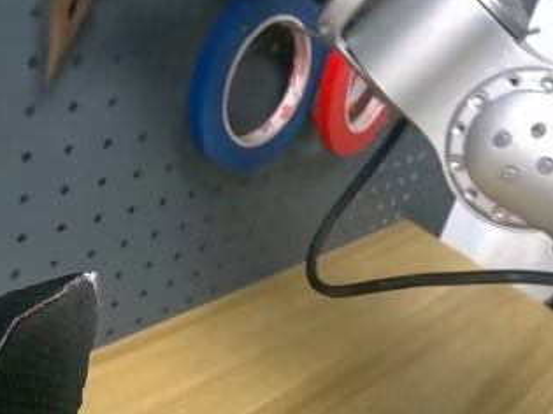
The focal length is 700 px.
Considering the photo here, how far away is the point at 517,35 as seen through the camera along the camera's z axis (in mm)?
236

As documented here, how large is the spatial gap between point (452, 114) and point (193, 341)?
0.30 m

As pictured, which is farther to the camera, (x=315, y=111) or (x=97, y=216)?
(x=315, y=111)

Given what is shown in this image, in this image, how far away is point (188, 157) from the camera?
431mm

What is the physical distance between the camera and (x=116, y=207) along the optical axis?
40.1cm

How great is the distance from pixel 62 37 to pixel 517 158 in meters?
0.20

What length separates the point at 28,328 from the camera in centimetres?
7.9

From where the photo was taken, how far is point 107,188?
0.39 metres

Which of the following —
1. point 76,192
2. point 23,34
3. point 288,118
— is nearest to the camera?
point 23,34

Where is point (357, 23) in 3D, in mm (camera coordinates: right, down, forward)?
(28, -64, 246)

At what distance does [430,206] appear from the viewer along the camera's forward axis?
75.1cm

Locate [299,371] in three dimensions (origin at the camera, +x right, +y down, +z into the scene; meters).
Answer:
(0.016, 0.117, 0.489)

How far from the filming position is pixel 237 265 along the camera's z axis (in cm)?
53.5

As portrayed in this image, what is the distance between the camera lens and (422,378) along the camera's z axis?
1.717 ft

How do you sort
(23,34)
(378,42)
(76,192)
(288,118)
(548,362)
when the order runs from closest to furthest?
1. (378,42)
2. (23,34)
3. (76,192)
4. (288,118)
5. (548,362)

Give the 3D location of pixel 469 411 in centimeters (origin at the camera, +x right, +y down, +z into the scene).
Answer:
(14.2, 15.2, 50.6)

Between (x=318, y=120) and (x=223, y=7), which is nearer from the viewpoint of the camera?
(x=223, y=7)

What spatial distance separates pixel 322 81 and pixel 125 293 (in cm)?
18.9

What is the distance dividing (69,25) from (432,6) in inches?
6.33

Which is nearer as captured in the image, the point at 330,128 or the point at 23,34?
the point at 23,34

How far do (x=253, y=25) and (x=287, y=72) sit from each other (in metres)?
0.06

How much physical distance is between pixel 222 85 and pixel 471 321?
0.34 metres

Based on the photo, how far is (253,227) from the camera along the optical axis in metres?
0.53
